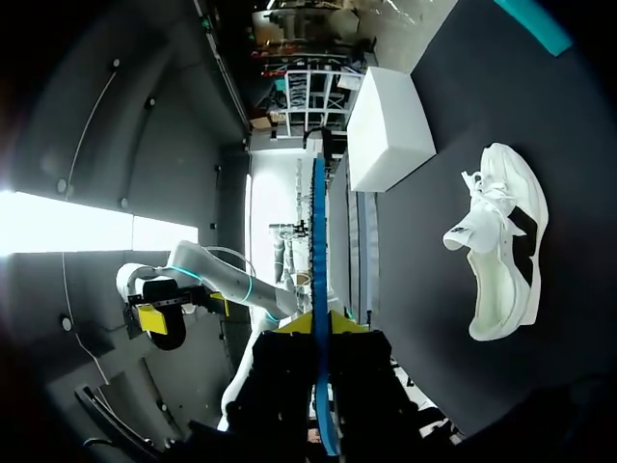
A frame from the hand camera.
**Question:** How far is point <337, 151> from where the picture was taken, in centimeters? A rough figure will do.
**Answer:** Looks like 356 centimeters.

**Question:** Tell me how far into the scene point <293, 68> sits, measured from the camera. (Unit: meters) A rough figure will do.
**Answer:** Roughly 2.31 meters.

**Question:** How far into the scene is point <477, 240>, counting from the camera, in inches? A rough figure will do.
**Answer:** Depth: 7 inches.

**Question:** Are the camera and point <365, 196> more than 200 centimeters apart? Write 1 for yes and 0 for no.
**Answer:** 0

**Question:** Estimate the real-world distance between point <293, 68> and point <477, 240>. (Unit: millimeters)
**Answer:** It comes to 3447 millimeters.

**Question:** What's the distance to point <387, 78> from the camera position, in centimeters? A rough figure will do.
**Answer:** The camera is 43 centimeters from point <387, 78>.

